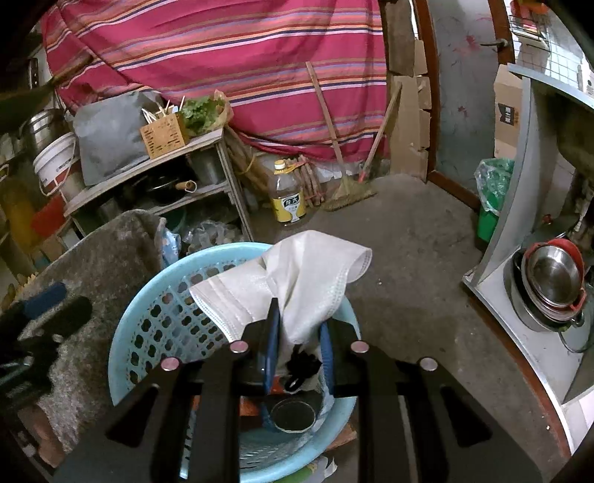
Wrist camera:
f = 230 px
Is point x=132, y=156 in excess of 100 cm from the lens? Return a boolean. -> False
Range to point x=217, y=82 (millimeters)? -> 831 mm
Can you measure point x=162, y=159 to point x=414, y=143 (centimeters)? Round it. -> 140 cm
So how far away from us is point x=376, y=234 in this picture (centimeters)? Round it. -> 101 cm
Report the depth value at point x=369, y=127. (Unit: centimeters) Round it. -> 121 cm
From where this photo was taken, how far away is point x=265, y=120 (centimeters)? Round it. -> 104 cm
